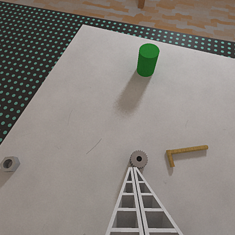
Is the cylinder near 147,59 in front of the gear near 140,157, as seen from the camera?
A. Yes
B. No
B.
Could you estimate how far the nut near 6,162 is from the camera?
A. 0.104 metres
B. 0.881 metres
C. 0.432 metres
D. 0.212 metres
D.
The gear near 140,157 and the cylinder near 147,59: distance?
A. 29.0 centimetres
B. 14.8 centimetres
B.
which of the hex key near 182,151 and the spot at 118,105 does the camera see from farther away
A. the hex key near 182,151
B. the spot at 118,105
B.
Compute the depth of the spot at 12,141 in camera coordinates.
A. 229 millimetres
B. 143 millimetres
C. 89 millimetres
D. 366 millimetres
A.
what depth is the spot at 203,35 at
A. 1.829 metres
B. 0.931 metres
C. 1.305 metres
C.
